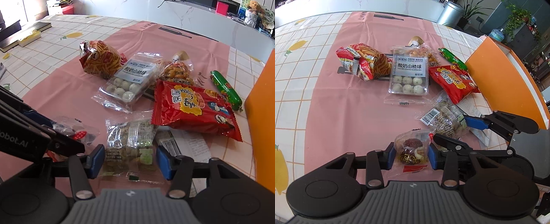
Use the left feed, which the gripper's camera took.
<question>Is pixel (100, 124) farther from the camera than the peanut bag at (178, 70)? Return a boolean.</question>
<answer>false</answer>
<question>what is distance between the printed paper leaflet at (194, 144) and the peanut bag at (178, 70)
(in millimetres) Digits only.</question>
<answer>123</answer>
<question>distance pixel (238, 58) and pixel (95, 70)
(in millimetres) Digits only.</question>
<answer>355</answer>
